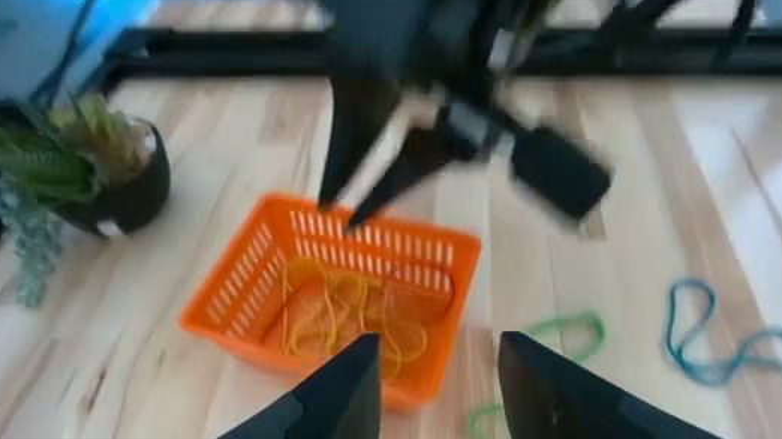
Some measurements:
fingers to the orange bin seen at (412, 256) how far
Roughly 21.9 cm.
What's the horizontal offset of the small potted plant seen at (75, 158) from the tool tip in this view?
Left: 23.0 cm.
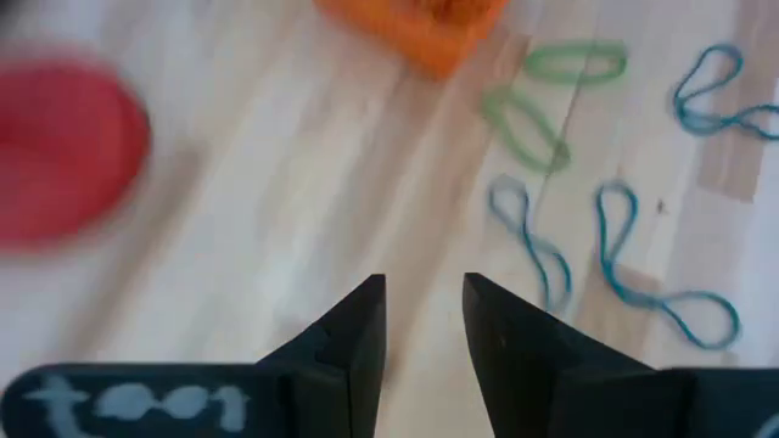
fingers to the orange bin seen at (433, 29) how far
Roughly 19.5 cm.
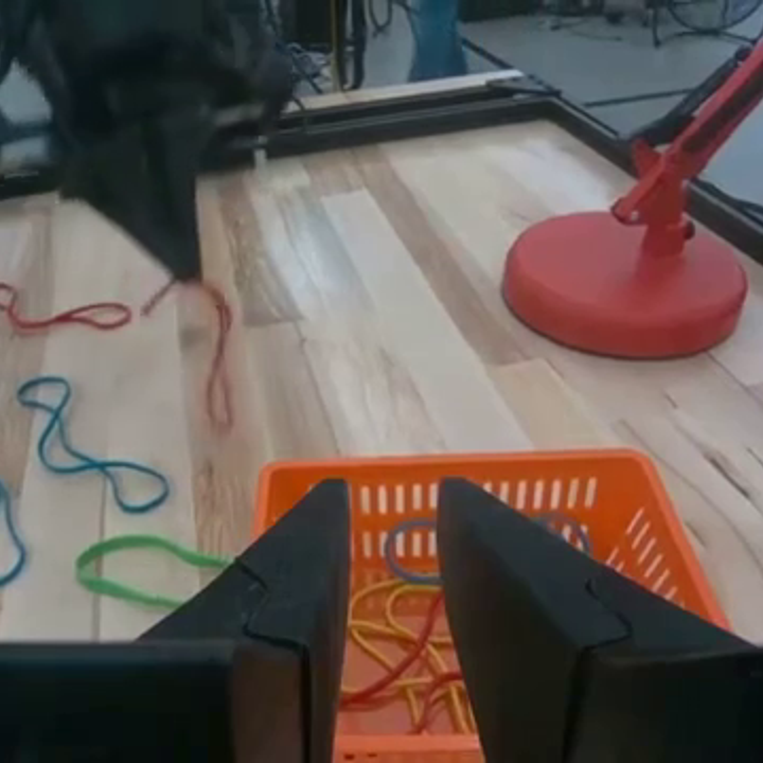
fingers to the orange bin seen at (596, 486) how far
Roughly 19.5 cm.
